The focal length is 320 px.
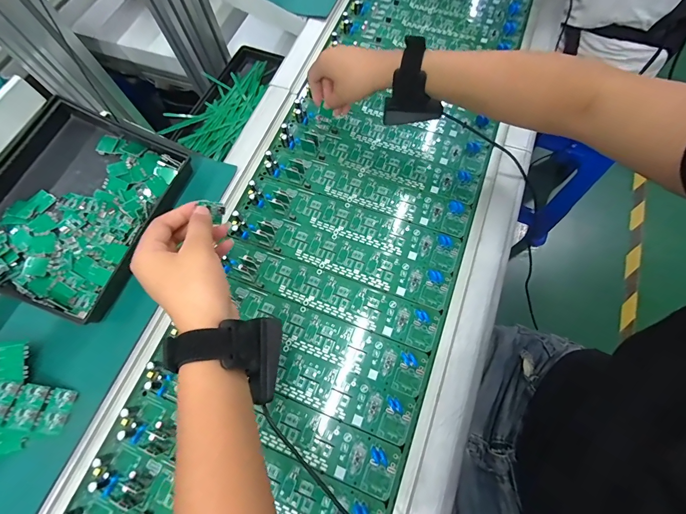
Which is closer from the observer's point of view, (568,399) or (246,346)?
(246,346)

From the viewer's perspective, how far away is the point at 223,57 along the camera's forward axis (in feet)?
2.182

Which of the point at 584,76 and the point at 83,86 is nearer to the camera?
the point at 584,76

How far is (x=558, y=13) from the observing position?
24.40 inches

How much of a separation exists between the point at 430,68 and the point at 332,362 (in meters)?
0.335

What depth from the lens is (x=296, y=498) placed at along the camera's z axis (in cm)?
31.8

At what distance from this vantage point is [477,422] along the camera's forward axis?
1.511 ft

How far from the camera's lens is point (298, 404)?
348 millimetres

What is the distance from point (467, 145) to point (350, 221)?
0.201m

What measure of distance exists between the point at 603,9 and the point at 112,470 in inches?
41.47

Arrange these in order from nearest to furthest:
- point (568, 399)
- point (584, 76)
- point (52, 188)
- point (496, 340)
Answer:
point (584, 76), point (568, 399), point (52, 188), point (496, 340)

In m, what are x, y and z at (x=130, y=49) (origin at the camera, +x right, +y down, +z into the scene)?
(-0.492, -0.479, 0.747)

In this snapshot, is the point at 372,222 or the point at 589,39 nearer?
the point at 372,222

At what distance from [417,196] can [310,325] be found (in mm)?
219

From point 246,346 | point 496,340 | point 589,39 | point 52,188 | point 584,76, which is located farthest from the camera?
point 589,39

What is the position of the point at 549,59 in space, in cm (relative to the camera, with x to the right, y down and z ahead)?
(19.5, -18.7, 30.5)

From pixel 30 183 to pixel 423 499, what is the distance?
1.833 feet

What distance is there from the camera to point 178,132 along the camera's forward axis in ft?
1.963

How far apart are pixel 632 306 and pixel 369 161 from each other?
126.5 centimetres

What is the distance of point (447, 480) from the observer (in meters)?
0.306

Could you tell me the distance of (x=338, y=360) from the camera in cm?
36.1

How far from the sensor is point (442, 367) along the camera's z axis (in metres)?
0.346

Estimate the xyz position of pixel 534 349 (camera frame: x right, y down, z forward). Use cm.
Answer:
(27.4, 13.3, 46.3)
